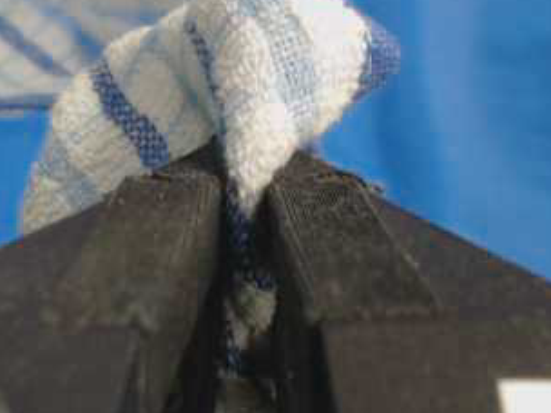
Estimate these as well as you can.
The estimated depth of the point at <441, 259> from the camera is 4.2 inches.
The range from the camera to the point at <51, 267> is 4.2 inches.
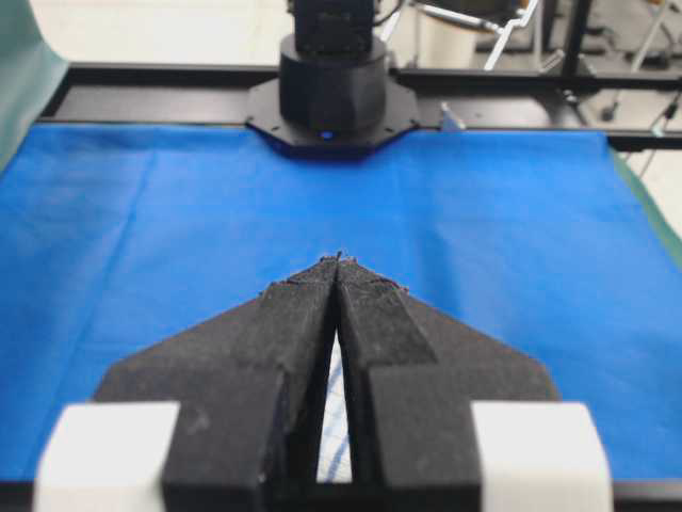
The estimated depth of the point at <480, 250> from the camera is 12.1 inches.
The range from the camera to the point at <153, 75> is 18.7 inches.
